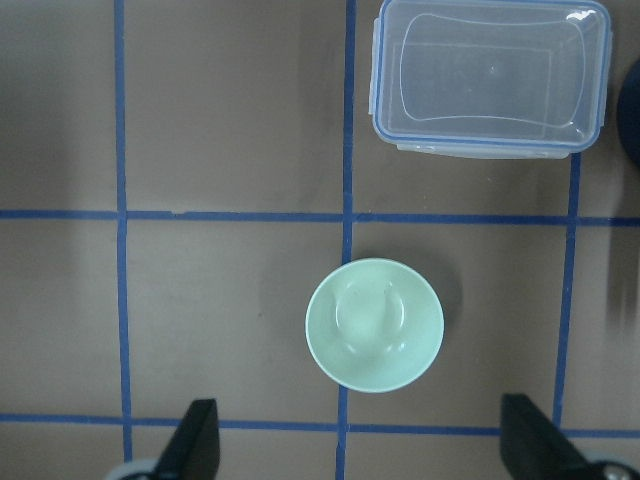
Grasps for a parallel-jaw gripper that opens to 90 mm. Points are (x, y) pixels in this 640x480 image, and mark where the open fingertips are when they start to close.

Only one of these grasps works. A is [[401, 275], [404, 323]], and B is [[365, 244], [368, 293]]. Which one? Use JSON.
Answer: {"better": "B", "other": "too_narrow"}

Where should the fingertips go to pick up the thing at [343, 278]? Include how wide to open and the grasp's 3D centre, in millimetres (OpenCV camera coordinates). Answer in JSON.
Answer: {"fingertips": [[389, 315], [432, 368]], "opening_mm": 73, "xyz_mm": [89, 110, 483]}

